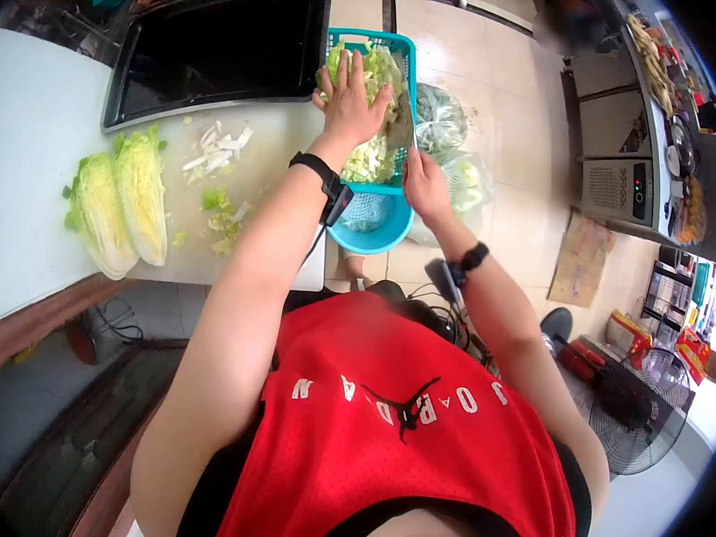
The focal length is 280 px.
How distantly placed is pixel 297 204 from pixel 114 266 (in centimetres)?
51.6

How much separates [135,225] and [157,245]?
74mm

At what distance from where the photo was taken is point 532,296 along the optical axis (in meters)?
1.633

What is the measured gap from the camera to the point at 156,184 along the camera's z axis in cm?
46.6

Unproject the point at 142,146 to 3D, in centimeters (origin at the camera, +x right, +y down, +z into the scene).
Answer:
(-45.1, -26.3, 40.5)

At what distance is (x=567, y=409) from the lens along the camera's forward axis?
0.226m

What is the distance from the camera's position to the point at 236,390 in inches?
7.55

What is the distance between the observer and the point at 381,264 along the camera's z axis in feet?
4.814

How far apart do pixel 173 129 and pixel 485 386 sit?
0.731 metres

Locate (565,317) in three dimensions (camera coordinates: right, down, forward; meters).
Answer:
(1.595, 0.364, 1.624)

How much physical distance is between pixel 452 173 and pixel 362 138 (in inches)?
33.23

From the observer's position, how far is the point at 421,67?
4.019ft

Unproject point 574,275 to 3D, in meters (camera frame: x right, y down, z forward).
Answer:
(1.558, 0.047, 1.504)

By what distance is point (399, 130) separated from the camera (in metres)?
0.455

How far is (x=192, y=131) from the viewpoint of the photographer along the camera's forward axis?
469mm

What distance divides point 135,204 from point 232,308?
427mm

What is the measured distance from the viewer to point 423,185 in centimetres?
40.3

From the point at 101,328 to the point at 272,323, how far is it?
2334 mm
